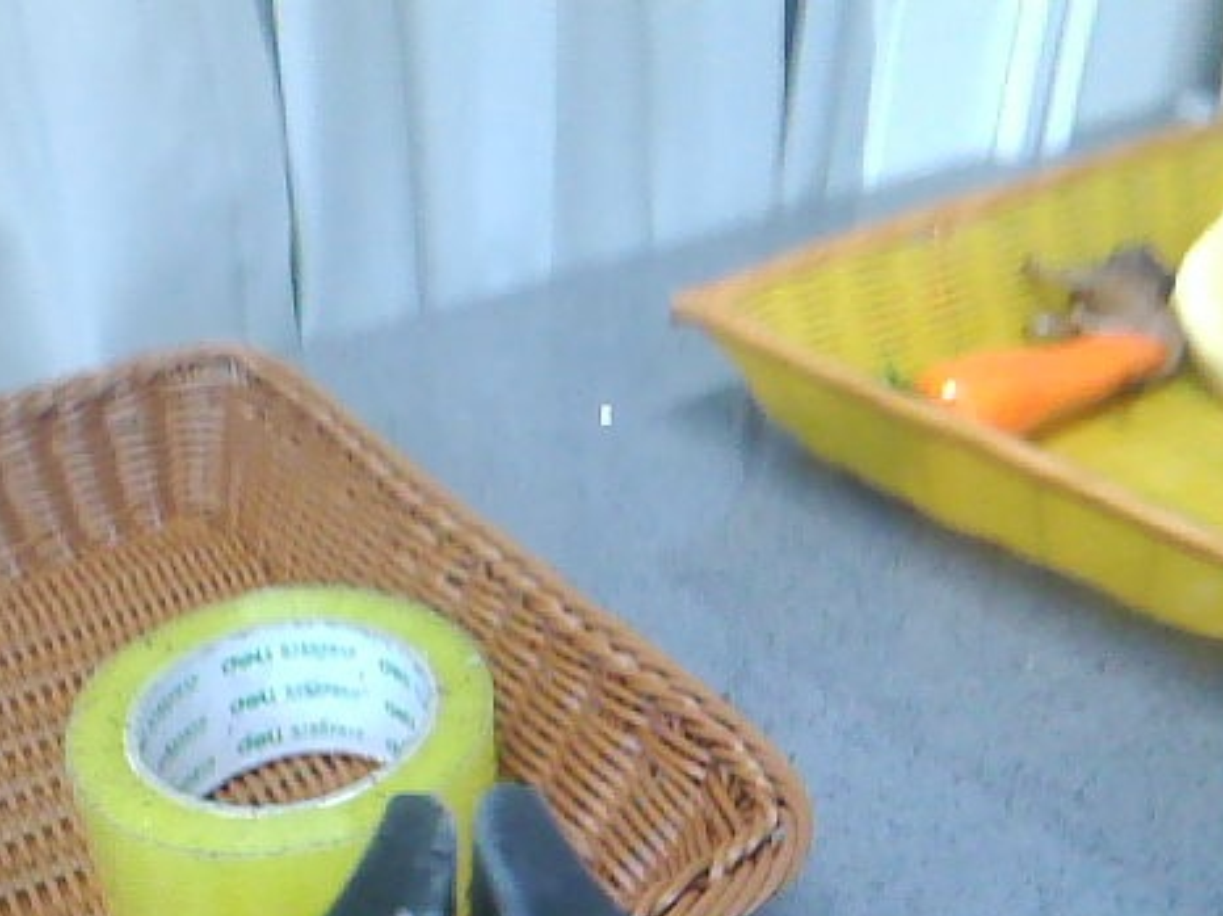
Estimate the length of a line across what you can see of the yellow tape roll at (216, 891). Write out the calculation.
Real size ≈ 10.8 cm
Opposite edges: (97, 871), (484, 666)
Size in the image = √((484 - 97)² + (871 - 666)²) = 438 px
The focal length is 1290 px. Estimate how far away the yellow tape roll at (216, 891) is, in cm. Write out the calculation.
Distance = focal length · real size / size in the image = 1290 · 10.8 / 438 = 31.8 cm
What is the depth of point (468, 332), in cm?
69.5
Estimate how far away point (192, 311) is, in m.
0.64
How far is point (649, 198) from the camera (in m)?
0.78
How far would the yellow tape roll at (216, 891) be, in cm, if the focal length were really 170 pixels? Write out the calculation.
Distance = focal length · real size / size in the image = 170 · 10.8 / 438 = 4.2 cm
